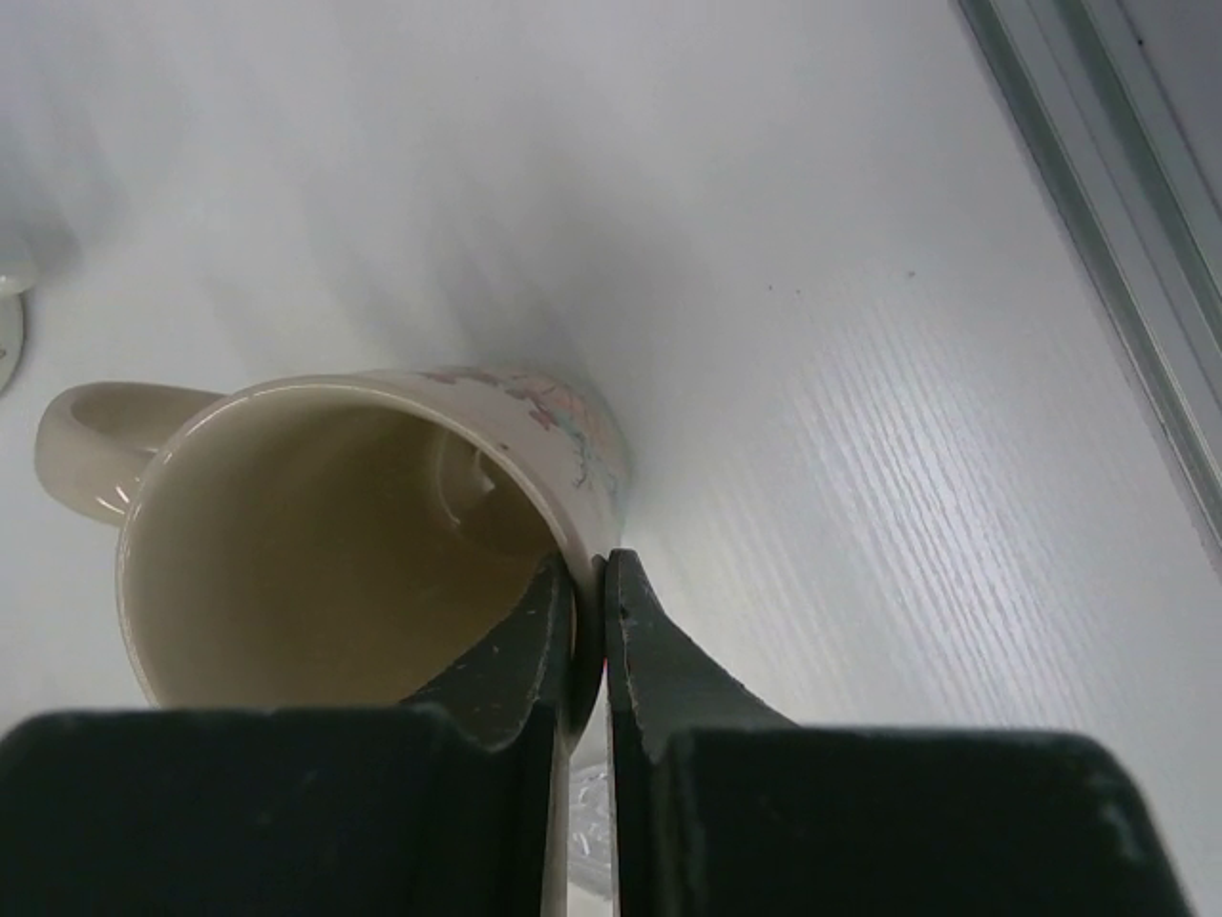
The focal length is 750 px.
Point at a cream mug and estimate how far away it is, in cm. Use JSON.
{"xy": [329, 533], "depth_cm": 18.5}
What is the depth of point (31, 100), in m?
0.293
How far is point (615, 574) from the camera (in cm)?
12.6
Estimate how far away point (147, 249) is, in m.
0.292
